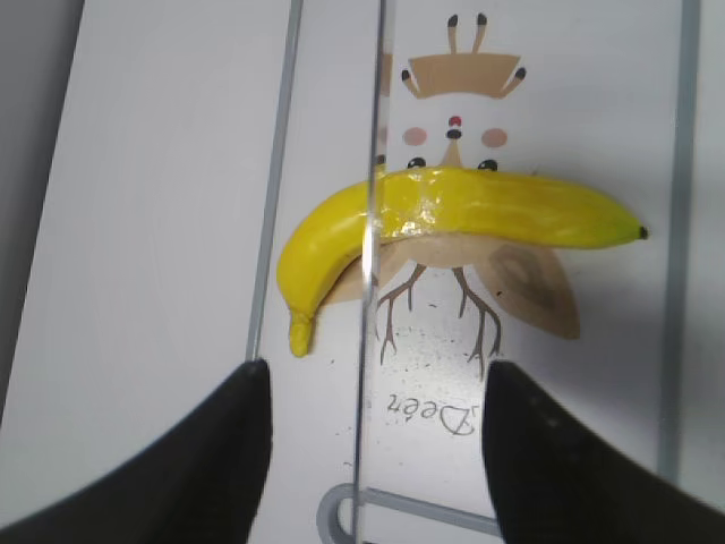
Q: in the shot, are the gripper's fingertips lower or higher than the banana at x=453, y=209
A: Lower
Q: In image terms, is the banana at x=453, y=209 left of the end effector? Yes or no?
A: No
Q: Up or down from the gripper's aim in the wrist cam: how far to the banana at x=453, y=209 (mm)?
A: 1mm up
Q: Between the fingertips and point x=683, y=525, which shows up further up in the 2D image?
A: The fingertips
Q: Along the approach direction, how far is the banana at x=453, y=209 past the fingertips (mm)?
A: 154mm
